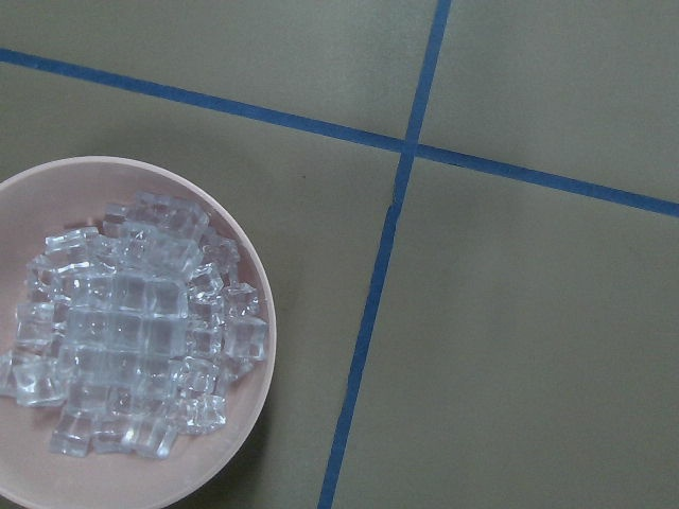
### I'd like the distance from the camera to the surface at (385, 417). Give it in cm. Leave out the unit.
36.6

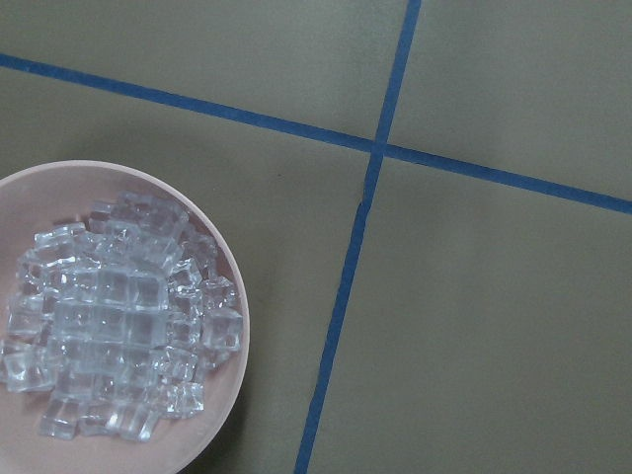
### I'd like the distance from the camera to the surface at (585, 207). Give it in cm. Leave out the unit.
36.1

